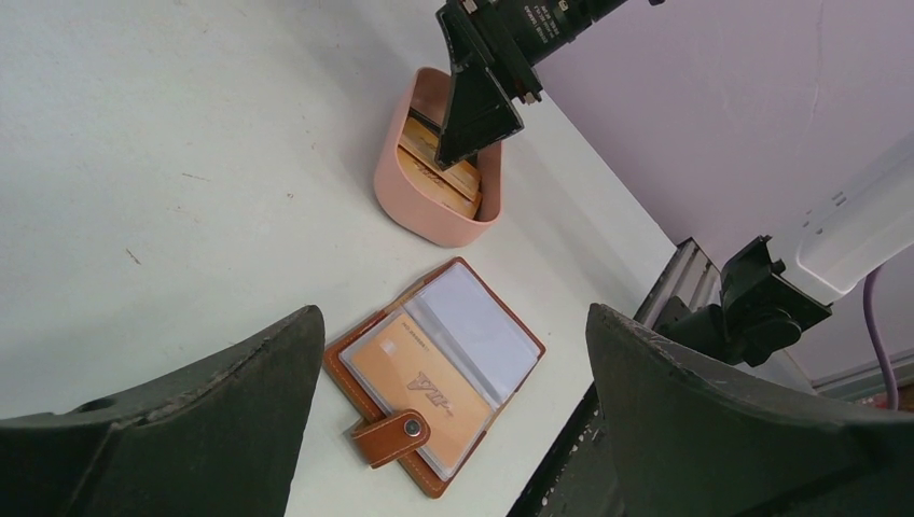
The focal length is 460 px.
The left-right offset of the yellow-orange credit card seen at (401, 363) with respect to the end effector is 1.3 in to the left.
